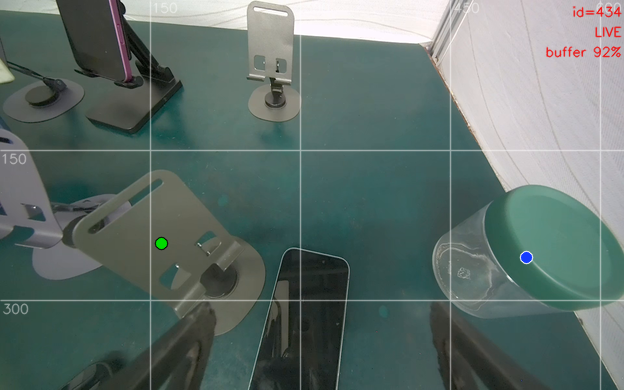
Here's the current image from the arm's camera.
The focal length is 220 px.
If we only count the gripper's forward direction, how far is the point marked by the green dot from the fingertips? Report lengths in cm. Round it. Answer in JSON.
{"value_cm": 5}

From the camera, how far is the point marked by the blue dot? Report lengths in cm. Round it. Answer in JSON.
{"value_cm": 14}

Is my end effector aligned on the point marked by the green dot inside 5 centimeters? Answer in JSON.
{"value": false}

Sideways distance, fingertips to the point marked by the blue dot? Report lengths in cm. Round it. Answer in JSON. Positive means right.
{"right_cm": 14}

